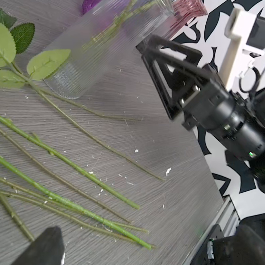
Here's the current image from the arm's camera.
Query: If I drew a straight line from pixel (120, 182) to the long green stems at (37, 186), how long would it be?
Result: approx 0.156 metres
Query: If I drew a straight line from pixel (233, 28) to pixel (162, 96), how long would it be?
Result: approx 0.109 metres
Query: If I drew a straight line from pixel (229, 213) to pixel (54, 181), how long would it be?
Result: approx 0.622 metres
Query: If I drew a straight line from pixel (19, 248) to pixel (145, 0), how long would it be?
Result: approx 0.294 metres
